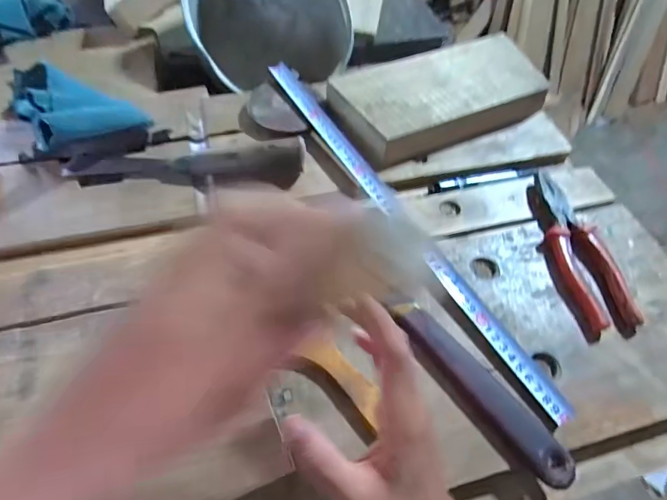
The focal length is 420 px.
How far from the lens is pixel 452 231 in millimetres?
432

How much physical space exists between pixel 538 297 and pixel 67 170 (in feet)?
1.64

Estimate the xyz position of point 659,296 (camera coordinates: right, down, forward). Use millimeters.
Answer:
(307, 43, 400)

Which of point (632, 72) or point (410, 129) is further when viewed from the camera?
point (632, 72)

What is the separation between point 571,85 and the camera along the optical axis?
1.83 metres

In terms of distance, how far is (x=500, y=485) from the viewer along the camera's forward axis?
31.8cm

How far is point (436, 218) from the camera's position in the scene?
445 millimetres

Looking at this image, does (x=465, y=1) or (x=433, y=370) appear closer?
(x=433, y=370)

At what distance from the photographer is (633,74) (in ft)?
5.79

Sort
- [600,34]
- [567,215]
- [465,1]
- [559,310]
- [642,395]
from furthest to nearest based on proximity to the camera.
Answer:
[465,1]
[600,34]
[567,215]
[559,310]
[642,395]

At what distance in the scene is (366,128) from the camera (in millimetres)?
471

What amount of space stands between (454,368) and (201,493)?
0.674 ft

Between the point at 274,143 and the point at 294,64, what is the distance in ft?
1.19

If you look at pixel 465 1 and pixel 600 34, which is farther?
pixel 465 1

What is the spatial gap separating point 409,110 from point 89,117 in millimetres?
334

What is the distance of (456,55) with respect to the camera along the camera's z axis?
538 mm

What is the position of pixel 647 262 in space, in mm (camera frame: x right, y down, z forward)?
(311, 12, 420)

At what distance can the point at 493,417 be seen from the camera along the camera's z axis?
0.32 m

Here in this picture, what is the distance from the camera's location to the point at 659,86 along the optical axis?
1.86m

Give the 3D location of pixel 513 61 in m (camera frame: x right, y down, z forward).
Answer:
(0.225, -0.236, 0.531)

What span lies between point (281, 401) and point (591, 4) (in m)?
2.03

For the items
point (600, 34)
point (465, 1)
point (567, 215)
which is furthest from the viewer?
point (465, 1)

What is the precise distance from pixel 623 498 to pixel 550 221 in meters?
1.04
